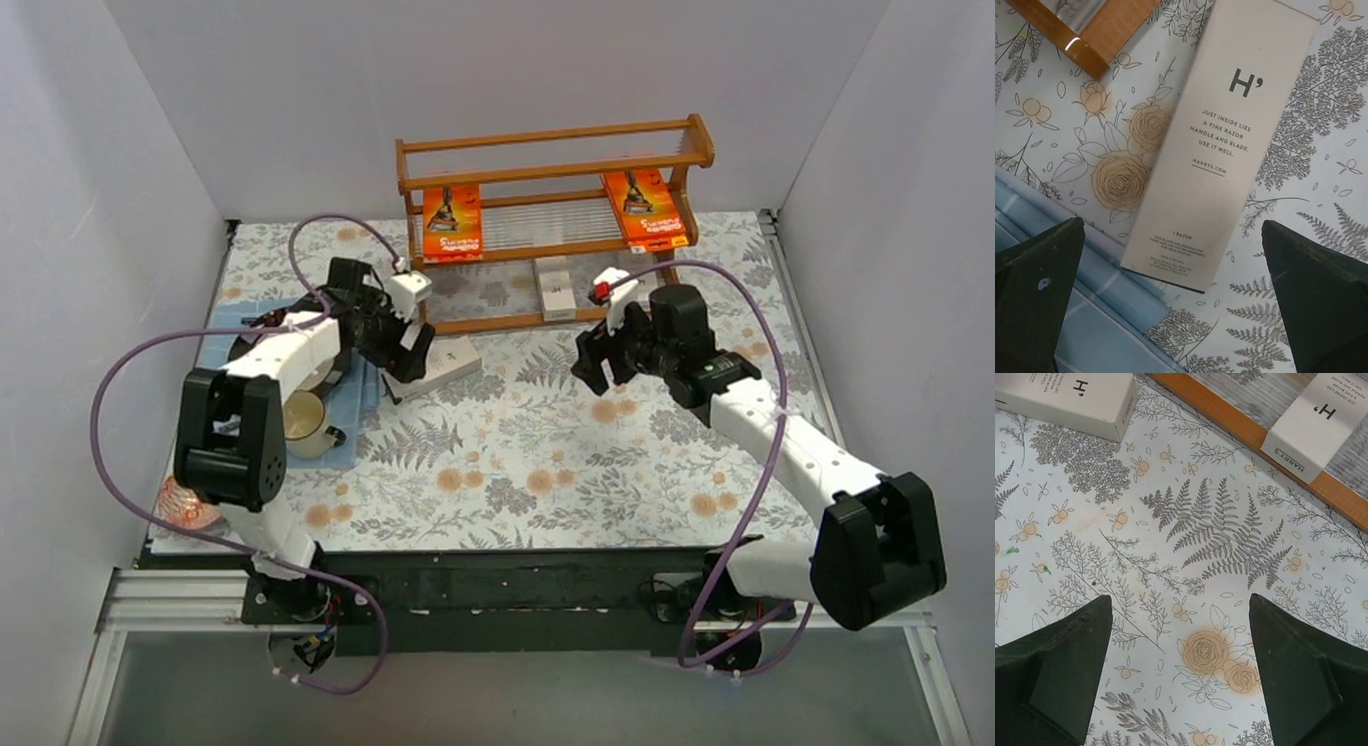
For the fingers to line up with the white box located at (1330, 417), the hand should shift 126mm to the right.
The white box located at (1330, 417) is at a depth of 256mm.
